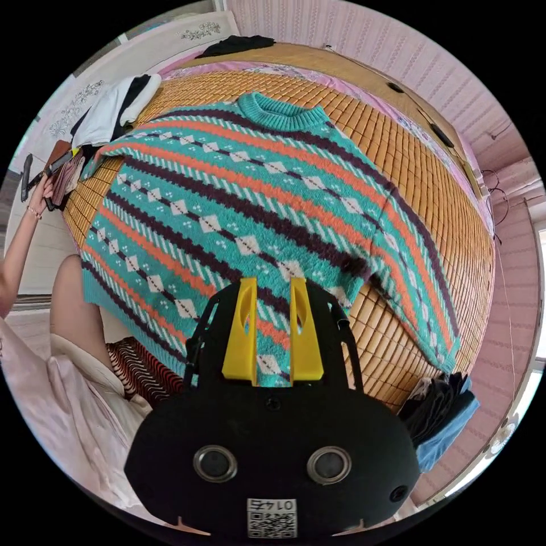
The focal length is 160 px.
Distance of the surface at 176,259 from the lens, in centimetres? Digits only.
25.6

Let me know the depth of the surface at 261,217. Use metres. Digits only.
0.254

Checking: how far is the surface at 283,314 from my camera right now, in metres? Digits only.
0.246

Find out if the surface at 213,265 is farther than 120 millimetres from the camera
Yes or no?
Yes.

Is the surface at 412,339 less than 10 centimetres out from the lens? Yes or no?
No.

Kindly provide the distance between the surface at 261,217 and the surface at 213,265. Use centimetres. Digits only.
11.2

